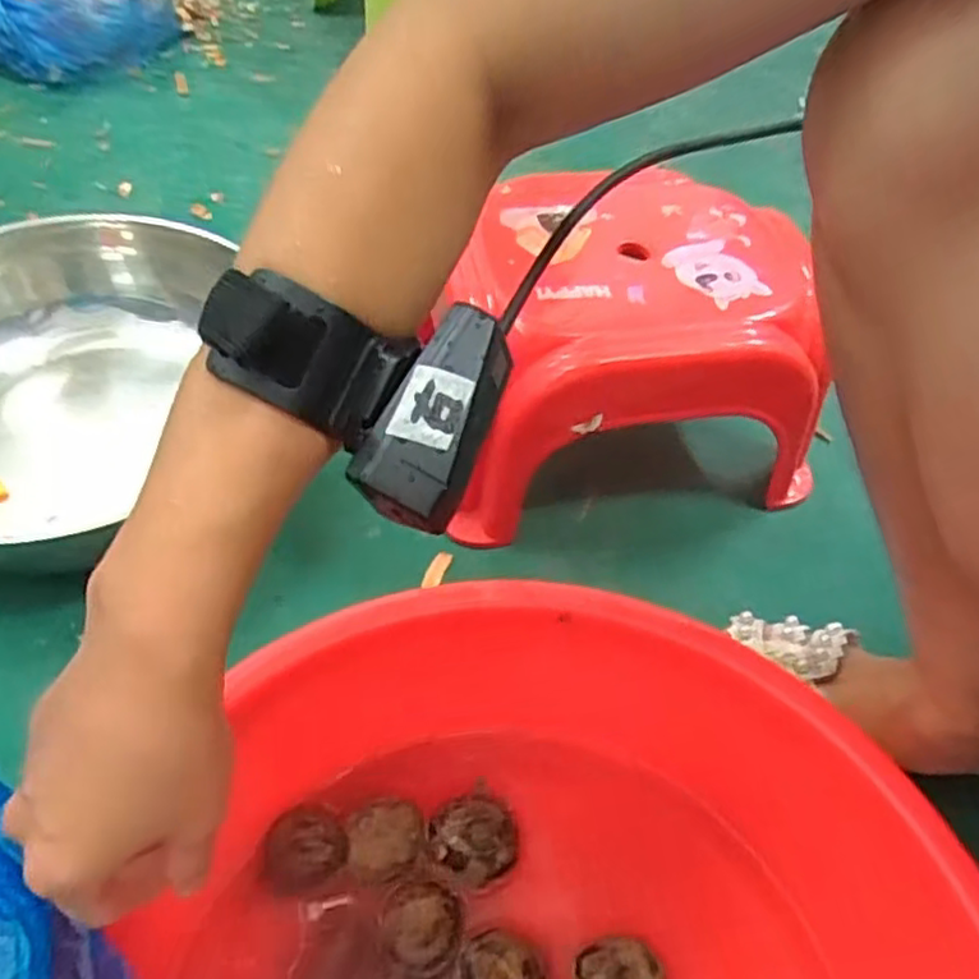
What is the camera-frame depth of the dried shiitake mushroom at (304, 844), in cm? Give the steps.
Opposite edges: (304, 804), (304, 892)
Actual span across the view ~ 4.6 cm
Apparent span = 892 - 804 = 88 px
Focal length ~ 810 px
Distance from the camera = focal length * actual span / apparent span = 810 * 4.6 / 88 = 42.3 cm
